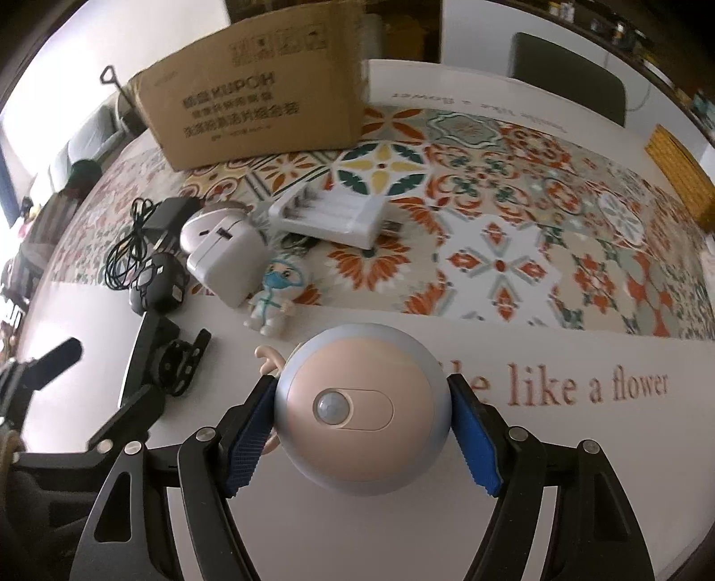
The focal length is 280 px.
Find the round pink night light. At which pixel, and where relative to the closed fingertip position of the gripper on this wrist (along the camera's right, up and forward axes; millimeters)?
(361,414), offset (-1, 1, -41)

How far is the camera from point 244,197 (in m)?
0.22

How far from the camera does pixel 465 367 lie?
14.4 cm

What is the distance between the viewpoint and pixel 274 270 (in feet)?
0.49

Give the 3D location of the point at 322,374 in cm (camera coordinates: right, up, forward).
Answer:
(-1.4, -2.3, 9.4)

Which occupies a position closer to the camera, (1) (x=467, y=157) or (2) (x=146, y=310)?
(2) (x=146, y=310)

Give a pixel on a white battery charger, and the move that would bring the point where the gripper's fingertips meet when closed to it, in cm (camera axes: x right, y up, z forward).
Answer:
(331,215), offset (-2.2, 10.1, 5.5)

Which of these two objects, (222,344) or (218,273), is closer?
(218,273)

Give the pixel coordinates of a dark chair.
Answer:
(568, 81)

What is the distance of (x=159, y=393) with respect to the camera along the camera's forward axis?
0.10 m

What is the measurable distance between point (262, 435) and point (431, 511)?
0.10 meters

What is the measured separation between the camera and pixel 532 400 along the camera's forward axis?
0.13 meters

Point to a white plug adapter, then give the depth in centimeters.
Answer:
[226,264], 13.9 centimeters

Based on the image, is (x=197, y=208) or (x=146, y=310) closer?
(x=146, y=310)

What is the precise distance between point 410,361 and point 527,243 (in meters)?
0.15

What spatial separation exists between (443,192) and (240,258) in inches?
6.39

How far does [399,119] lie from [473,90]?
20.7cm

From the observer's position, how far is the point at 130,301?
156 mm

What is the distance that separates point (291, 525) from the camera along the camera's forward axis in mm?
112

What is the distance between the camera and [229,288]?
15.2 cm

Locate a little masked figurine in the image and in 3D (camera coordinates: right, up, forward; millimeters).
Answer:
[273,297], at (-50, 6, 150)

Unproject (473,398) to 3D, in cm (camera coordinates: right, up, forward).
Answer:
(4.1, -3.3, 9.1)
